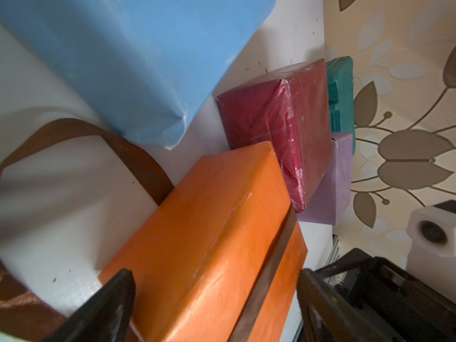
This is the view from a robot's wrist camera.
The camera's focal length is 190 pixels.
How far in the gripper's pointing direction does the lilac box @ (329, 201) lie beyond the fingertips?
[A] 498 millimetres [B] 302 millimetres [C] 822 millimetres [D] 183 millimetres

[D] 183 millimetres

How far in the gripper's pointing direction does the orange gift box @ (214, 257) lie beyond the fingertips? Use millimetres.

7 millimetres

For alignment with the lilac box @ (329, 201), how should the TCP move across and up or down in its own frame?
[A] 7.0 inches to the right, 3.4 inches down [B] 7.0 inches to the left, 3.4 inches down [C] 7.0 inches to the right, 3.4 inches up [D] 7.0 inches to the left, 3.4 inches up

[A] 7.0 inches to the right, 3.4 inches down

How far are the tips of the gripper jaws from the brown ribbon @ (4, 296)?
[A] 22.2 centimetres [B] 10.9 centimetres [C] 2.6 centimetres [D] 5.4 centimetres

[B] 10.9 centimetres

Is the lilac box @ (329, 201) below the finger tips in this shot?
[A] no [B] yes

[A] no

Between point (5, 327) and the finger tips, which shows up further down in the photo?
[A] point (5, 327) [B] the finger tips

[A] point (5, 327)

